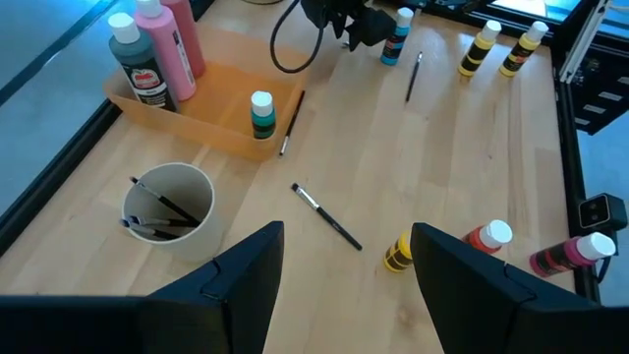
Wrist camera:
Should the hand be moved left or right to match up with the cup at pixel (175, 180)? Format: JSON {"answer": "left"}
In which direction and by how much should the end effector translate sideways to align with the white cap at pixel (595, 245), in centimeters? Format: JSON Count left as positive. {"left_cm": -30.1}
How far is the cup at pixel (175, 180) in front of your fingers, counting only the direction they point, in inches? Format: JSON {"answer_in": 8.7}
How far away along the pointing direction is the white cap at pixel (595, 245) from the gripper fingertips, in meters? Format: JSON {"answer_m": 0.212}
